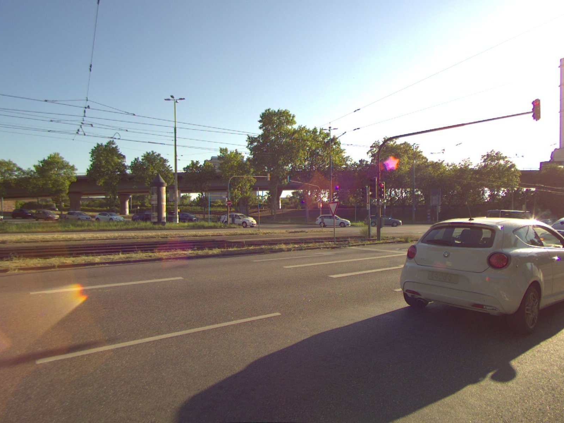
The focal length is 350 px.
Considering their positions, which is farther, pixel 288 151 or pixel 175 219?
pixel 288 151

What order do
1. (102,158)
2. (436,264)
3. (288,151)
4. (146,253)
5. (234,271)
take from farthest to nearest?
(102,158), (288,151), (146,253), (234,271), (436,264)

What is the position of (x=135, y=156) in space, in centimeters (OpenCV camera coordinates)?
(-3290, -1182, 7603)

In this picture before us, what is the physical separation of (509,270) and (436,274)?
844mm

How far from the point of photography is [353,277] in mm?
7822

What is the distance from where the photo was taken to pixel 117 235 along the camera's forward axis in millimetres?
20556

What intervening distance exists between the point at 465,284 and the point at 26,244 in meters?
17.9

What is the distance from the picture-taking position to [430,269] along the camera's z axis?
16.4 ft

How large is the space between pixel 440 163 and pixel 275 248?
2958 inches

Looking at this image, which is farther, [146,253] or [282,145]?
[282,145]

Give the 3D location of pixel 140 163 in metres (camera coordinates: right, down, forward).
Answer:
(-31.04, -9.98, 74.29)

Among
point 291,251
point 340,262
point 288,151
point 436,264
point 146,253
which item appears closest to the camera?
point 436,264

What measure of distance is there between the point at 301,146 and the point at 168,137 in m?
21.1

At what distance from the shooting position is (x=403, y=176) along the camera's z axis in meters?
76.2

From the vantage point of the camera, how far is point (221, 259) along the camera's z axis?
34.7 ft

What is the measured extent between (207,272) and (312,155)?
178 ft

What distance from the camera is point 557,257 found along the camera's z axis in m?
5.43

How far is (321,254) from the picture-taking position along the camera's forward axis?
12.3 metres

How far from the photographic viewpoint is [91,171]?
6877 centimetres

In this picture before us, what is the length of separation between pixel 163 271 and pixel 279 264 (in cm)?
310

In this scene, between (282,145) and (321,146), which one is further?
(321,146)

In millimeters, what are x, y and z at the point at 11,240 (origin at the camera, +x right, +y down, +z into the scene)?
(-14065, 1429, 17307)

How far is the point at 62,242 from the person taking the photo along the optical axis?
1636 cm
